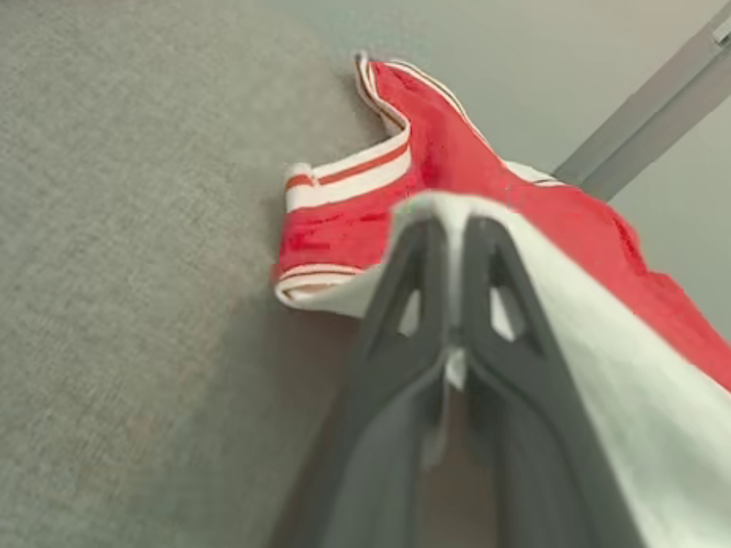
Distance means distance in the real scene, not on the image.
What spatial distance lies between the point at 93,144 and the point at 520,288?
17.2 cm

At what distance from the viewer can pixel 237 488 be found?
186 millimetres

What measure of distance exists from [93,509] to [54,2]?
0.573ft

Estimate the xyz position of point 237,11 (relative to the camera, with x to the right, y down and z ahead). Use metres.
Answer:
(-0.057, -0.118, 0.341)

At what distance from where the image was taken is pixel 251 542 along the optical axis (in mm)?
180

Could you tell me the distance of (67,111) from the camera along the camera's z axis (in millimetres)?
229

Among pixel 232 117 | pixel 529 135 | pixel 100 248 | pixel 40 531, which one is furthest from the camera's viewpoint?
pixel 529 135

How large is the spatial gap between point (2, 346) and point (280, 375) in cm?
6.9

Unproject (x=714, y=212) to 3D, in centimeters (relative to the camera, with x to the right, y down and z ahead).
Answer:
(35.3, -6.2, 75.1)

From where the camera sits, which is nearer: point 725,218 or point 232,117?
point 232,117

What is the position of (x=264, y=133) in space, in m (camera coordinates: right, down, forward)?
(-0.037, -0.052, 0.284)

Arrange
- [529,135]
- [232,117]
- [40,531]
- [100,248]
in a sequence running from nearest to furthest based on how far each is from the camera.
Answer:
[40,531]
[100,248]
[232,117]
[529,135]

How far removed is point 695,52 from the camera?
0.659m

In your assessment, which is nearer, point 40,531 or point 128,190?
point 40,531

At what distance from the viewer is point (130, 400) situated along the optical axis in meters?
0.183

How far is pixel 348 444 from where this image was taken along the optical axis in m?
0.071

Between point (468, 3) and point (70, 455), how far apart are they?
583mm

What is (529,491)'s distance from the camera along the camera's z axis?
0.070 meters

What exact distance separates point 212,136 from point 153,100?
0.022 meters

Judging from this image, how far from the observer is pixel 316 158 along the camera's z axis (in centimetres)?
29.3

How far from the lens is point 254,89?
301 mm

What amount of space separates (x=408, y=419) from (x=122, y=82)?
0.210 meters
